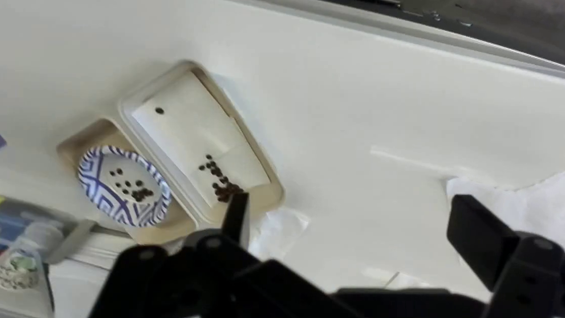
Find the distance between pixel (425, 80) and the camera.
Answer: 18.1 in or so.
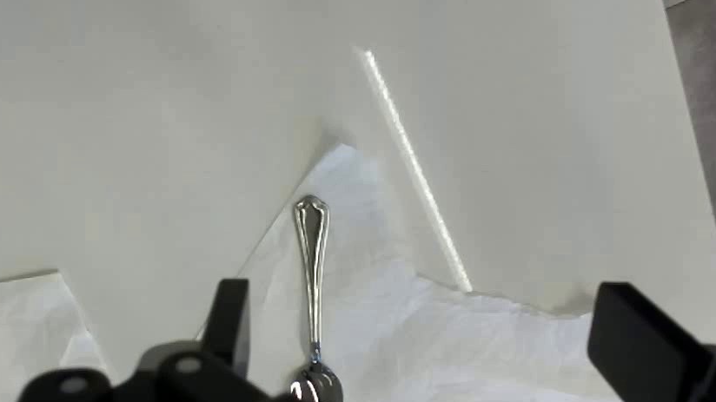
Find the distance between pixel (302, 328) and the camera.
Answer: 15.5 in or so.
